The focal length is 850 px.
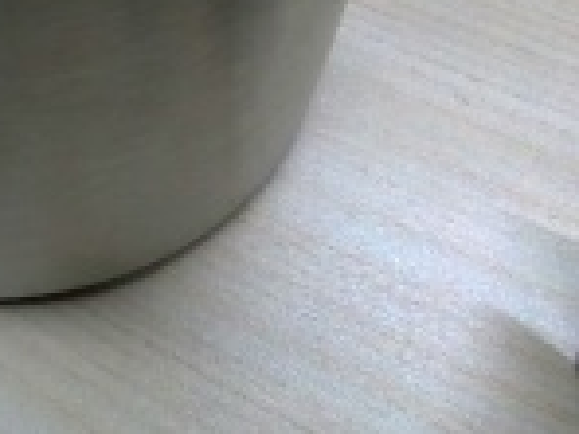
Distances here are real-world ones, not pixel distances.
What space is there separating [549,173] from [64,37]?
7.8 cm

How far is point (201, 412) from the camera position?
0.097m

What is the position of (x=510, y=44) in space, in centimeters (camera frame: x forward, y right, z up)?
(13.2, 3.1, 2.5)

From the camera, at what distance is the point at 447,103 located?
0.125 meters

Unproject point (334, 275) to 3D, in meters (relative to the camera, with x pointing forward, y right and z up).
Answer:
(0.109, 0.005, -0.007)

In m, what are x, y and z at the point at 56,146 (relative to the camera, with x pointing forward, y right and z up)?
(0.074, -0.021, 0.006)

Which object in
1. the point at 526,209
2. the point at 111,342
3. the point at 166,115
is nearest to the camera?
the point at 166,115

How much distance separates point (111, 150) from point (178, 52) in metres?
0.013

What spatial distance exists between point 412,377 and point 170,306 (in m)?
0.029

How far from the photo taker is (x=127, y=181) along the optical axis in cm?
8.4

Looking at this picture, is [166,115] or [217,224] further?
[217,224]

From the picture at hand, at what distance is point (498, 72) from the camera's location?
0.129 meters

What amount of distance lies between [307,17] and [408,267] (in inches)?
1.56

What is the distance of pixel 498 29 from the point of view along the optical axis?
13.4cm

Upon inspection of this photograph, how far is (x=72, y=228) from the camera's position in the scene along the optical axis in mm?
86

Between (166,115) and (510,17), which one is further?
(510,17)

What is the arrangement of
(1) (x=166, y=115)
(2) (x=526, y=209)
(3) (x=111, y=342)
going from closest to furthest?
(1) (x=166, y=115) → (3) (x=111, y=342) → (2) (x=526, y=209)

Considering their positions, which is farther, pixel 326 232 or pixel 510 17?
pixel 510 17

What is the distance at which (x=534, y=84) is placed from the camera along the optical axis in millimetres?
129

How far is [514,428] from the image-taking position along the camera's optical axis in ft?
0.340

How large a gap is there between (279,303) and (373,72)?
39 millimetres

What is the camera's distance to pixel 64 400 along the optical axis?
94 millimetres

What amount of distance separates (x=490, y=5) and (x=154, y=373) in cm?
7.7
